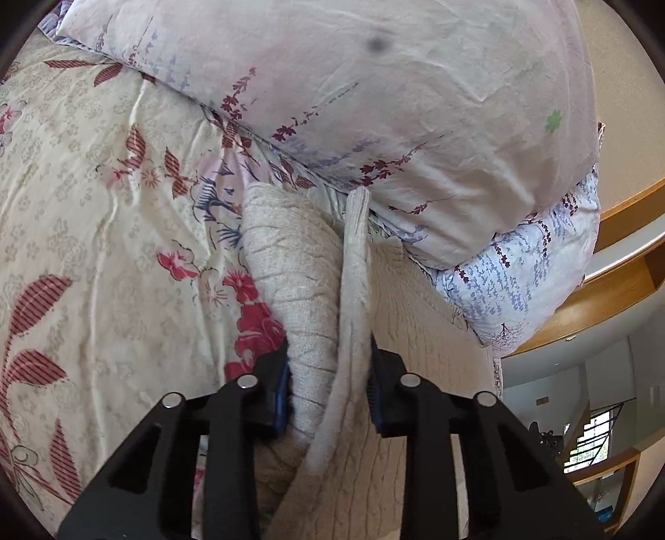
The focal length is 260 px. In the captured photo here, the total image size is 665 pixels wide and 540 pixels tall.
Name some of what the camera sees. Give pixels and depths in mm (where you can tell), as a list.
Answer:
- sweater [303, 290]: 112 mm
- wooden headboard shelf [623, 257]

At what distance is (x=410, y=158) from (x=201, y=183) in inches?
5.01

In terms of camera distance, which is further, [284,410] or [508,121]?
[508,121]

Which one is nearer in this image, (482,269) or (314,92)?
(314,92)

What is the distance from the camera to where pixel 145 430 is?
0.164 feet

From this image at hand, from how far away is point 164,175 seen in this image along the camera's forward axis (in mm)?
99

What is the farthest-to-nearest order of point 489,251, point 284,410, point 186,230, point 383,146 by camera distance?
point 489,251 → point 383,146 → point 186,230 → point 284,410

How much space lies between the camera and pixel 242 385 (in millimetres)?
76

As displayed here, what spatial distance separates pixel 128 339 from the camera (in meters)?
0.07

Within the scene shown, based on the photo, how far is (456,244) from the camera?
0.25 m

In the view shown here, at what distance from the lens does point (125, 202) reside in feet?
0.27

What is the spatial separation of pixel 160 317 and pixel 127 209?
5.0 cm

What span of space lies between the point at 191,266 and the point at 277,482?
10.0 centimetres

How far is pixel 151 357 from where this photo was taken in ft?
0.25

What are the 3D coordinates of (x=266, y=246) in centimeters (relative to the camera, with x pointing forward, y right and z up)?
(11.8, -3.0, 1.2)

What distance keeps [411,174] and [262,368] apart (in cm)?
15.2

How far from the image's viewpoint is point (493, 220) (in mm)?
231

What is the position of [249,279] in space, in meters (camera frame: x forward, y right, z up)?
(0.123, -0.041, -0.004)
